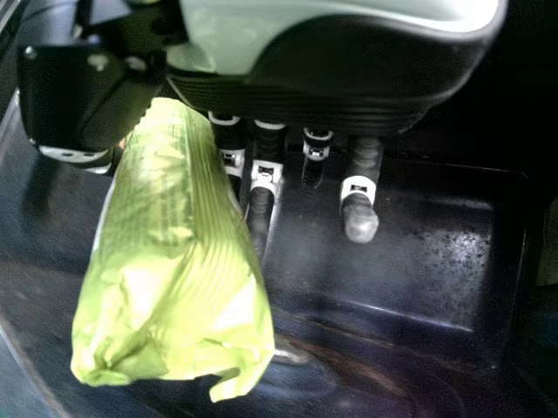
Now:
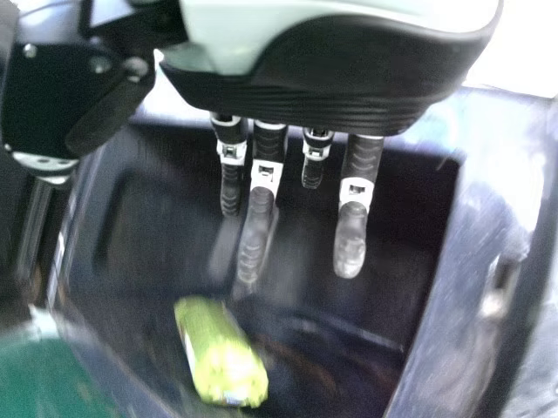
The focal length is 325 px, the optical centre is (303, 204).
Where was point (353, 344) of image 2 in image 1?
[396, 336]
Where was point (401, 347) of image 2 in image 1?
[462, 332]
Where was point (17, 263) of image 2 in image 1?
out of view
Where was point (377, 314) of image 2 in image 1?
[423, 291]
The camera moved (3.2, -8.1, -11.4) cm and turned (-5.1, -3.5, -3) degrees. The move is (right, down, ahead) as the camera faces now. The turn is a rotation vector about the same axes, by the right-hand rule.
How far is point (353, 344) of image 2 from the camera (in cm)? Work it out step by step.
Match in image 1: (396, 336)
Lens distortion: too large to triangulate
Estimated depth ≈ 39.9 cm
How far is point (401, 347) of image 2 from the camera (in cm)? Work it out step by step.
Match in image 1: (462, 332)
Lens distortion: too large to triangulate
Estimated depth ≈ 38.0 cm
